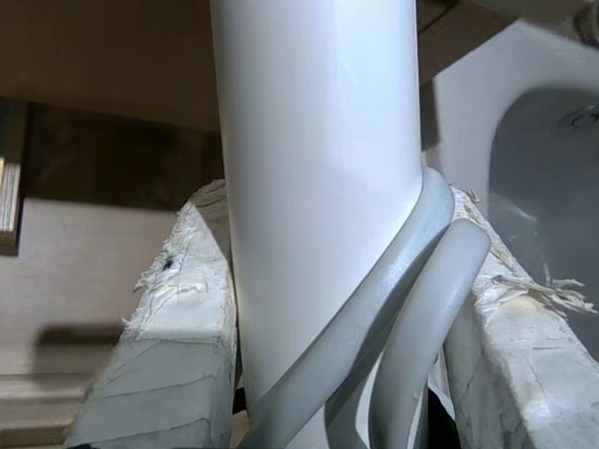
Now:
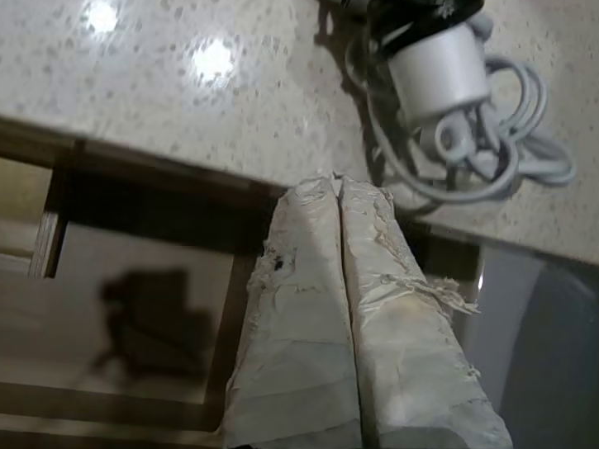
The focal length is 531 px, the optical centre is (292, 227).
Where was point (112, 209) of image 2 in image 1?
[71, 180]
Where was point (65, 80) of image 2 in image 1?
out of view
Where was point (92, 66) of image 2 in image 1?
out of view
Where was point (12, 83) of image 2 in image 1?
out of view
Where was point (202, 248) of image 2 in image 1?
[167, 212]
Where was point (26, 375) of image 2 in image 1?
[1, 357]
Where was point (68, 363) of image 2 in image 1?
[47, 339]
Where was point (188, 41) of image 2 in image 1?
out of view
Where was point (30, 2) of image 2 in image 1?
out of view
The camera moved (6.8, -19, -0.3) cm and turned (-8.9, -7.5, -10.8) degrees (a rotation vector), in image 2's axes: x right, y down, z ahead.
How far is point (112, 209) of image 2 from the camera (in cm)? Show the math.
In image 1: (71, 180)
Lens distortion: small
With the camera's turn undone = (71, 180) rotated by (8.9, 7.5, 10.8) degrees = (163, 65)
Disparity in y = 65 − 209 = -144 px
Pixels from centre = 65 − 227 = -162 px
Depth = (focal length × move down − pixels from centre × move ahead) / disparity = (531 × (-19) − (-162) × (-0.3)) / (-144) = (-10089 − 48.6) / (-144) = -10137.6 / (-144) = 70.4 cm
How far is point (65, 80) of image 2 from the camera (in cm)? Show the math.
In image 1: out of view, so can't triangulate
Estimated depth ≈ 18.1 cm
